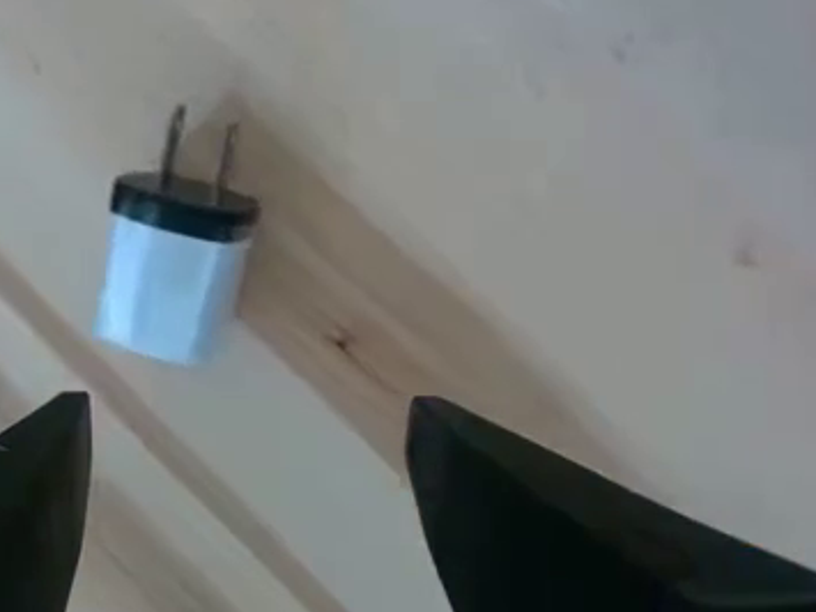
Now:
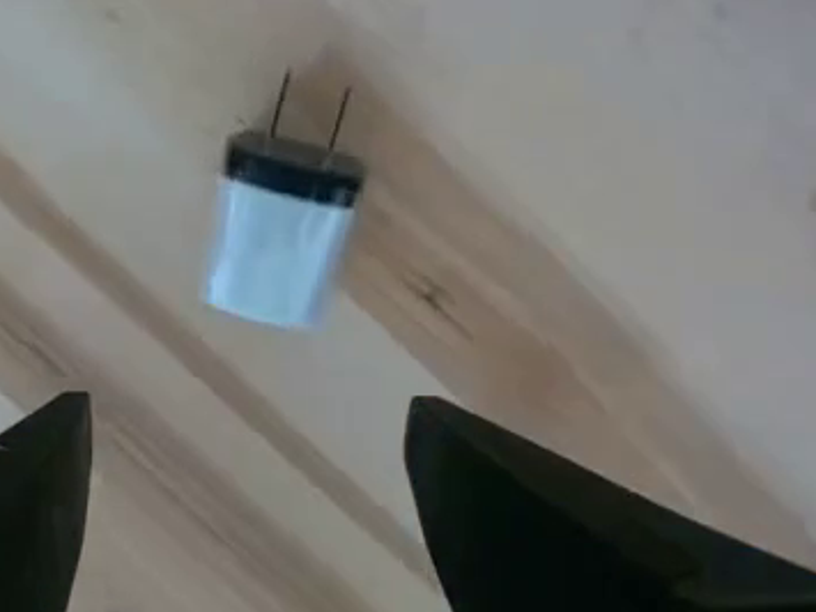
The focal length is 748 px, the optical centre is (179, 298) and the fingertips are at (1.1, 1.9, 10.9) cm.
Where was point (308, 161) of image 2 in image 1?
[195, 199]
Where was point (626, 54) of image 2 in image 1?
[524, 93]
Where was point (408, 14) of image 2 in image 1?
[302, 56]
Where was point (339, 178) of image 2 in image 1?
[223, 214]
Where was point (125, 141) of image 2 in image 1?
[47, 184]
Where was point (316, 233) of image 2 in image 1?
[199, 269]
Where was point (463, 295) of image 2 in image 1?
[374, 341]
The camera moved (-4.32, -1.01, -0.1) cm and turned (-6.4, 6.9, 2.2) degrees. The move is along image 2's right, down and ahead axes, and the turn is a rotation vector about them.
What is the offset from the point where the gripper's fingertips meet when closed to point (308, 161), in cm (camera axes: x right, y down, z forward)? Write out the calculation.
Same point in image 1: (195, 199)
Lens distortion: small
Corrected for the turn = (195, 199) rotated by (6.4, -6.9, -2.2) degrees = (98, 113)
Parallax in x = 98 − 308 = -210 px
Pixels from centre = 98 − 179 = -81 px
Depth = (focal length × move right − pixels from centre × move ahead) / parallax = (748 × (-4.32) − (-81) × (-0.1)) / (-210) = (-3231.36 − 8.1) / (-210) = -3239.46 / (-210) = 15.4 cm
Right of the camera = (x − centre x) × depth / focal length = (308 − 179) × 15.4 / 748 = 2.7 cm
Down from the camera = (y − centre y) × depth / focal length = (161 − 298) × 15.4 / 748 = -2.8 cm
Offset = (right, down, depth) − fingertips = (2.7, -2.8, 15.4) − (1.1, 1.9, 10.9) = (1.6, -4.7, 4.5) cm
Between the fingers? no
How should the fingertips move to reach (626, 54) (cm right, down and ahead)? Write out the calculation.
Same point in image 1: (524, 93)
Lens distortion: small
Corrected for the turn = (524, 93) rotated by (6.4, -6.9, -2.2) degrees = (421, 0)
Parallax in x = 421 − 626 = -205 px
Pixels from centre = 421 − 179 = 242 px
Depth = (focal length × move right − pixels from centre × move ahead) / parallax = (748 × (-4.32) − 242 × (-0.1)) / (-205) = (-3231.36 − (-24.2)) / (-205) = -3207.16 / (-205) = 15.6 cm
Right of the camera = (x − centre x) × depth / focal length = (626 − 179) × 15.6 / 748 = 9.3 cm
Down from the camera = (y − centre y) × depth / focal length = (54 − 298) × 15.6 / 748 = -5.1 cm
Offset = (right, down, depth) − fingertips = (9.3, -5.1, 15.6) − (1.1, 1.9, 10.9) = (8.2, -7.0, 4.7) cm
Between the fingers? no
